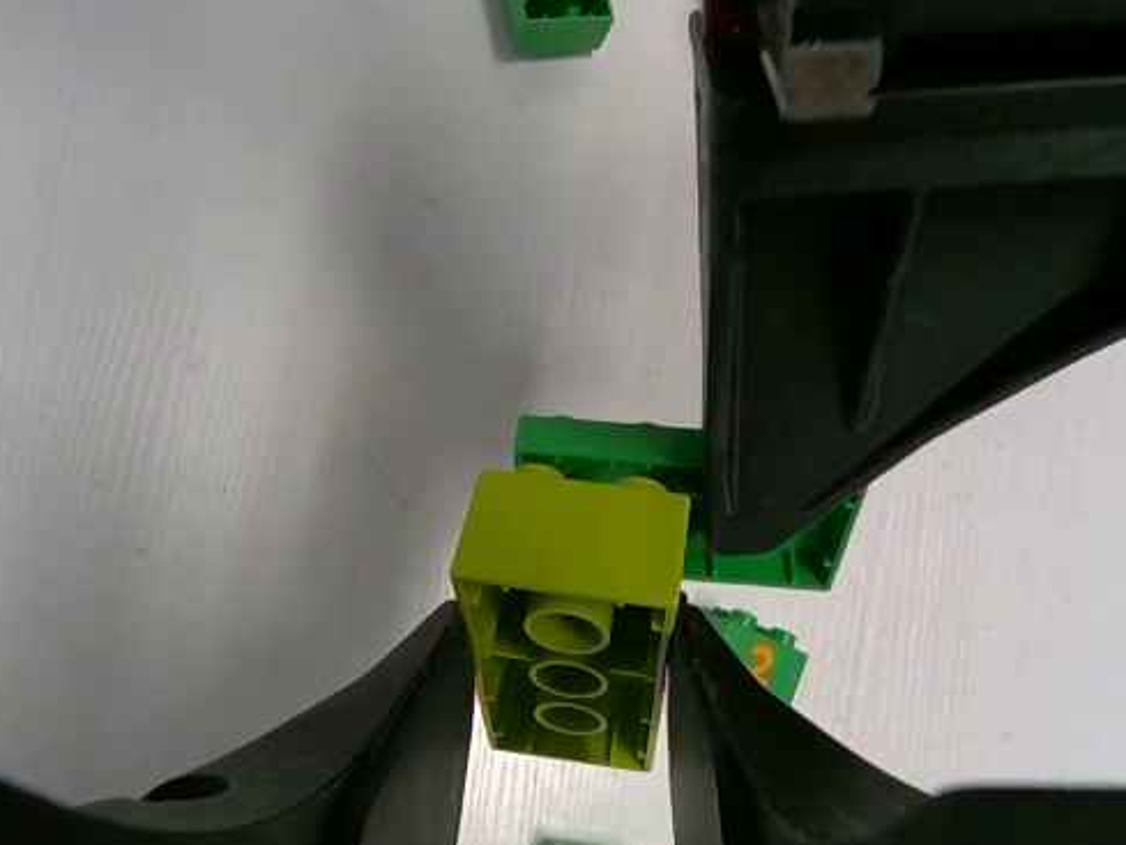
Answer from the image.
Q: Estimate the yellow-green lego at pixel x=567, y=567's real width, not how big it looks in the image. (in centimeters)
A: Something like 3.0 cm.
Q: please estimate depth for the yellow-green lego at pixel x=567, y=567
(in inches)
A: The camera is 4.9 in from the yellow-green lego at pixel x=567, y=567.
